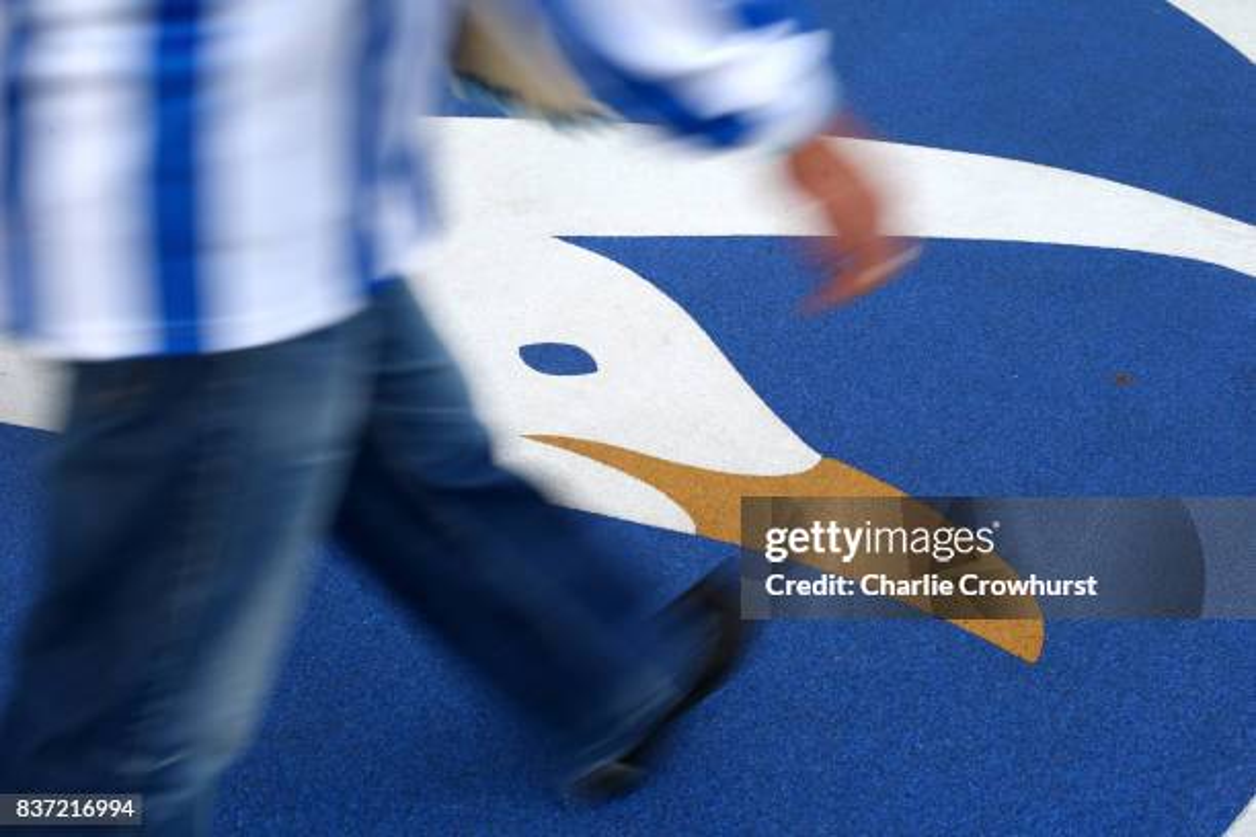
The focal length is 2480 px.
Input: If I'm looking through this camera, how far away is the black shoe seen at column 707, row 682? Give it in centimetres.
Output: 259.0 cm
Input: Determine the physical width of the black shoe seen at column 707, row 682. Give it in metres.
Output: 0.096 m
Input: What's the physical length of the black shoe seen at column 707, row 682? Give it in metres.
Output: 0.270 m
